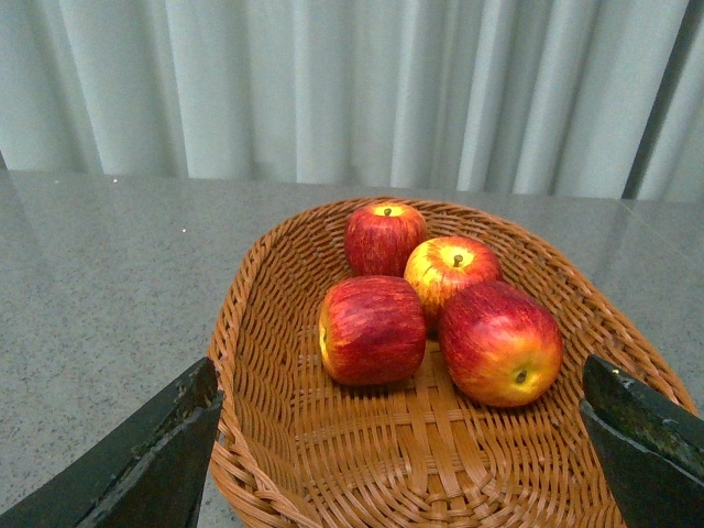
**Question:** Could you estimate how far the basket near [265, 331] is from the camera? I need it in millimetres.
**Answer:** 288 mm

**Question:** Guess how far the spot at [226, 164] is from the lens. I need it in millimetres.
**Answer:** 652 mm

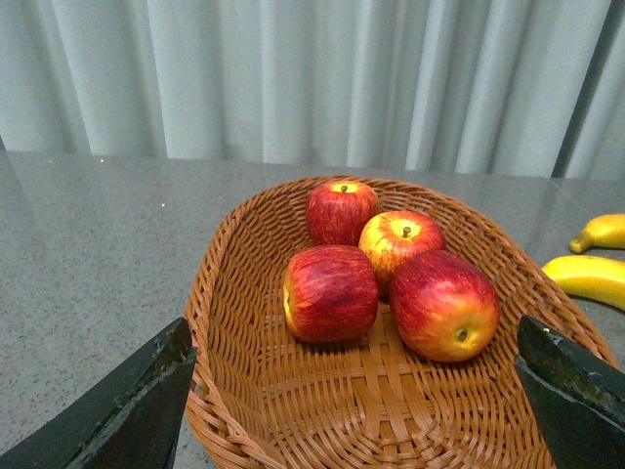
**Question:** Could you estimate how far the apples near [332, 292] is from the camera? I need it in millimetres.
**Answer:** 250 mm

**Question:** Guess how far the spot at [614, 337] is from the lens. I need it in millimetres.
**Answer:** 317 mm

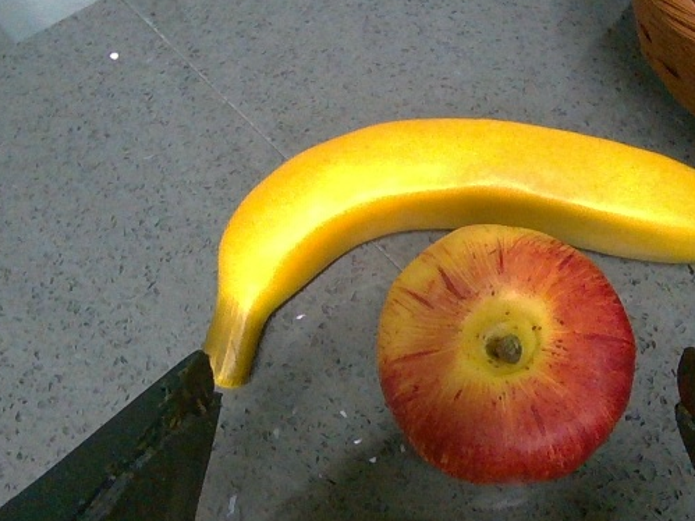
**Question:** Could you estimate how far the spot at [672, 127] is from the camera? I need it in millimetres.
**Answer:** 224 mm

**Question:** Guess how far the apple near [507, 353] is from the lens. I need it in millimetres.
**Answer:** 128 mm

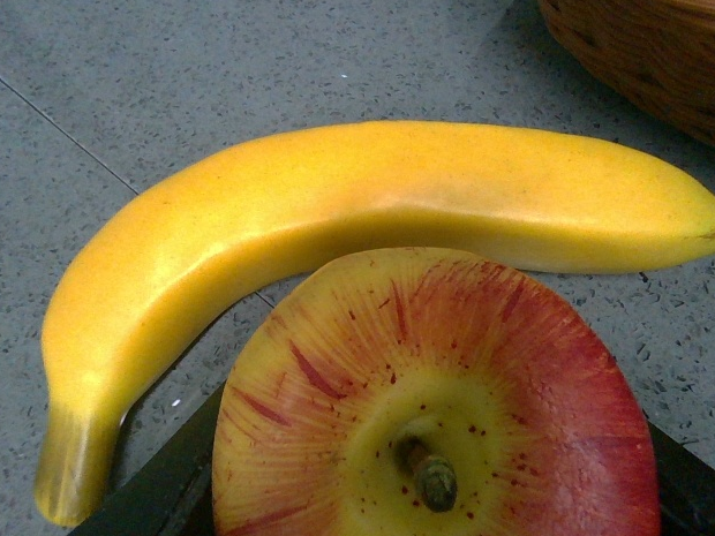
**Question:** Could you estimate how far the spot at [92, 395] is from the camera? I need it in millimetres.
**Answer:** 117 mm

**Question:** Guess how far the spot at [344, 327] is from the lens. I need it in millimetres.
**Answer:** 64 mm

